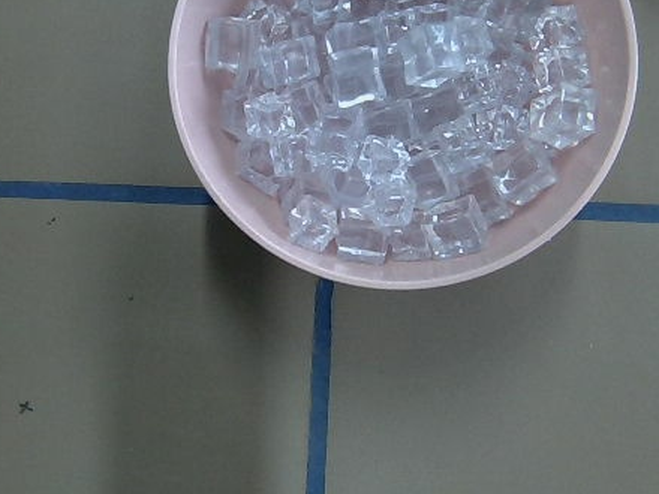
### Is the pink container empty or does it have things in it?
It has many clear, ice-like pieces in it.

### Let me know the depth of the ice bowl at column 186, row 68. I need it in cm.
The ice bowl at column 186, row 68 sits about 31.4 cm away.

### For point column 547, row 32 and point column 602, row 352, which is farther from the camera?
Probably point column 602, row 352.

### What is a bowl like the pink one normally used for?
Holding or serving food

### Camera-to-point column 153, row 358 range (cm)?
Around 39.0 cm.

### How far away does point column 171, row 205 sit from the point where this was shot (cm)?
About 39.5 cm.

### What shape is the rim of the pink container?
Round

